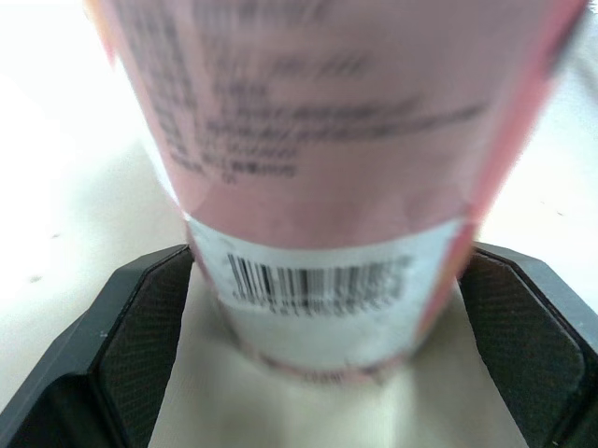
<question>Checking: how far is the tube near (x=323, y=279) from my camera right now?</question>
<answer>approximately 0.055 m</answer>
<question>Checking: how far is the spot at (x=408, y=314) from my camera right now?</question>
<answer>approximately 0.062 m</answer>
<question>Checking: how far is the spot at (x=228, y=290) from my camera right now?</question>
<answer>approximately 0.061 m</answer>
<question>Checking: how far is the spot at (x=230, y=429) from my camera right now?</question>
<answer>approximately 0.076 m</answer>
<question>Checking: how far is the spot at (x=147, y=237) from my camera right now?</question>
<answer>approximately 0.107 m</answer>
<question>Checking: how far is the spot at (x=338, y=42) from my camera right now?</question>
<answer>approximately 0.035 m</answer>
